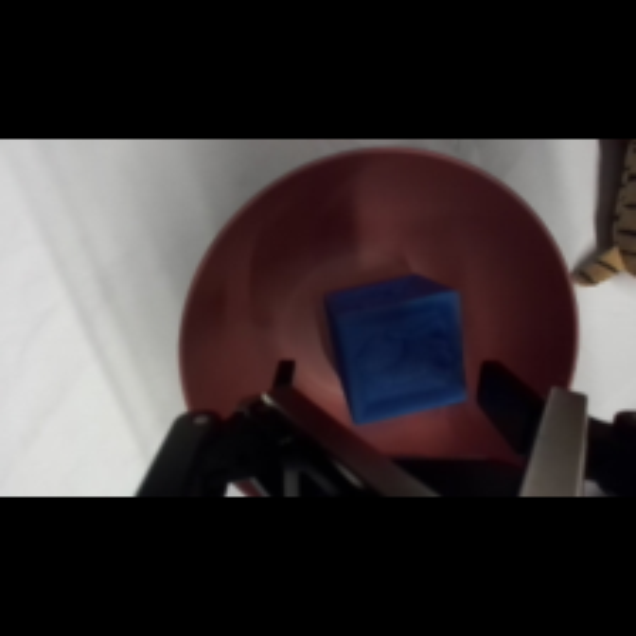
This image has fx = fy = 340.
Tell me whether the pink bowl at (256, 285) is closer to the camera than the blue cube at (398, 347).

No.

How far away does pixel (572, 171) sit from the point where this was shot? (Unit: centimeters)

20.0 cm.

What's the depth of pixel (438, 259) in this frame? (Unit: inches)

7.7 in.

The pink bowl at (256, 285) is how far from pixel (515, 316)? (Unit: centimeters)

13.6 cm.

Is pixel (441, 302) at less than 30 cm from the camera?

Yes.

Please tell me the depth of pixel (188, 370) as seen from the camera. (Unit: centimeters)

14.7 cm.

